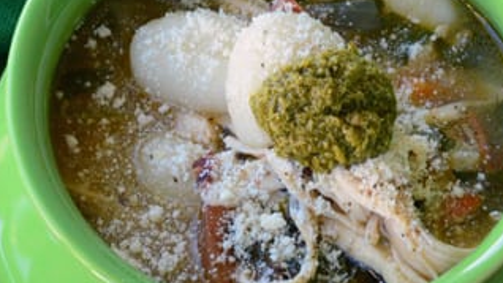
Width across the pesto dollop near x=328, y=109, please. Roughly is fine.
3 centimeters

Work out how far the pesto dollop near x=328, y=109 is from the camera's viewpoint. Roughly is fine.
54 centimeters

